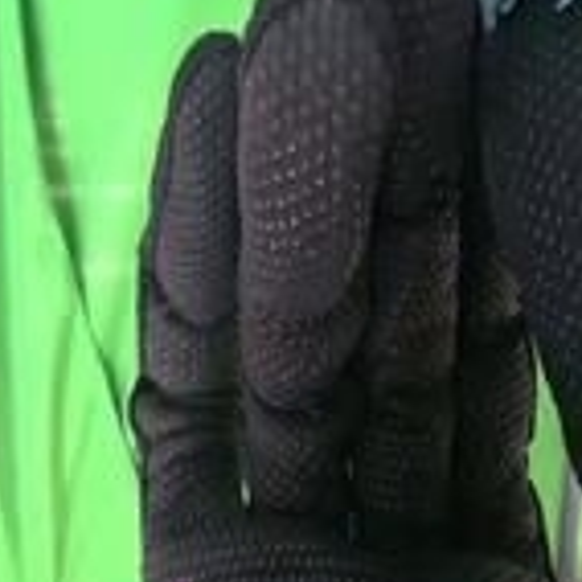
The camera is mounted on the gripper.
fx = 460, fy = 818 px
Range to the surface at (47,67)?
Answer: Approximately 1063mm.
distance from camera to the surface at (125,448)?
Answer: That's 1170mm.
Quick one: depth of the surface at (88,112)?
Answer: Roughly 1085mm from the viewpoint.
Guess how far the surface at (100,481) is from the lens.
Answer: 1179mm or so.
